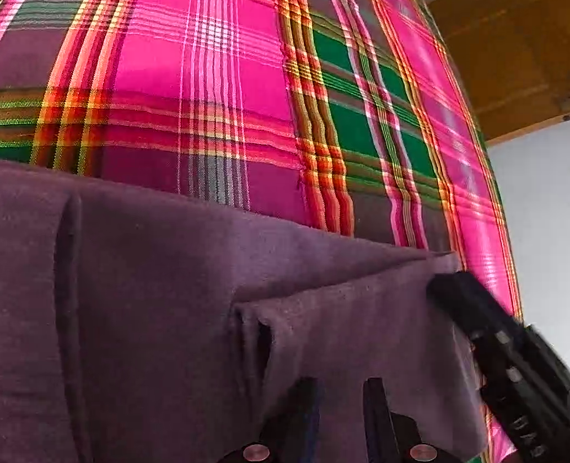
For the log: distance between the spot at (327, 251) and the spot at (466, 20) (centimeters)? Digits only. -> 165.5
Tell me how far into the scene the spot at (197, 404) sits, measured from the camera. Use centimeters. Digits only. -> 10.1
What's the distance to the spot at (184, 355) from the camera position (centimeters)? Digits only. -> 10.4
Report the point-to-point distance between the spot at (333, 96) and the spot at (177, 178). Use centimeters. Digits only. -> 12.6
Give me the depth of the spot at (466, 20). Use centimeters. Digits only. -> 119.6
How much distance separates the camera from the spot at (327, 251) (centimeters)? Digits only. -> 14.9
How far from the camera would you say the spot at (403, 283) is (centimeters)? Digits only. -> 16.2
